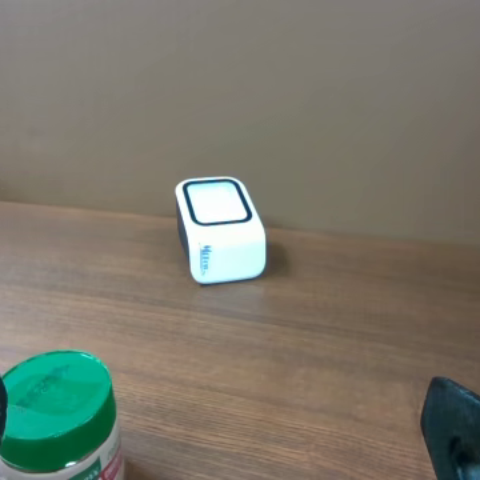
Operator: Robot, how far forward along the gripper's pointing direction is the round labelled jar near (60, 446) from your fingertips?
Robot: 63 mm
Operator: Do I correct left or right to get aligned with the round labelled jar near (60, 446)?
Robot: left
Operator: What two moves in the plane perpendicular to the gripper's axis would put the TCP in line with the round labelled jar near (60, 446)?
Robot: left: 68 mm / down: 91 mm
